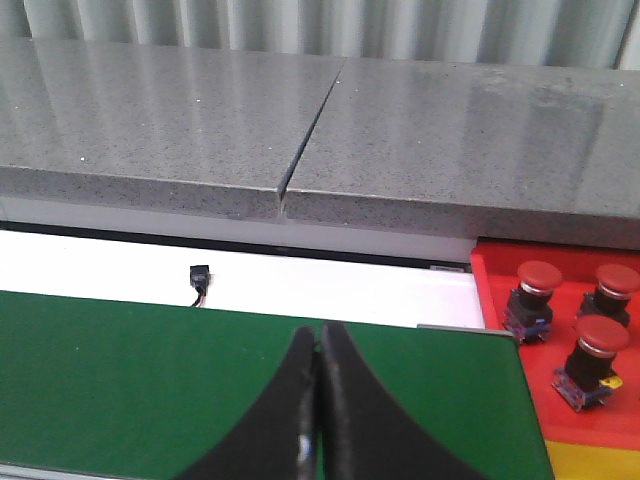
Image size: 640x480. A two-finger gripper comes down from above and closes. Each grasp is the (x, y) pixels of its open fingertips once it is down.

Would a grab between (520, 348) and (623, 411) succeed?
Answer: No

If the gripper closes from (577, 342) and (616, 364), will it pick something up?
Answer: No

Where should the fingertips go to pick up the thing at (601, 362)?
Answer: [[552, 342], [631, 376]]

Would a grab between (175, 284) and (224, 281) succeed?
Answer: Yes

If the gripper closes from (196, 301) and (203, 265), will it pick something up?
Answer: No

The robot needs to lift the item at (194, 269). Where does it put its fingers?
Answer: [[181, 284], [219, 281]]

